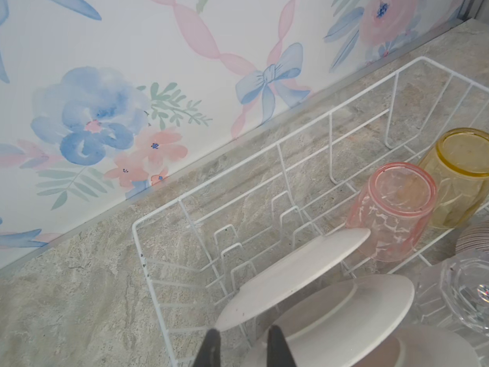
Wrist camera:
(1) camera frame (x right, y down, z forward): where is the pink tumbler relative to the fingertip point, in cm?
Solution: (15.9, -3.6, 17.6)
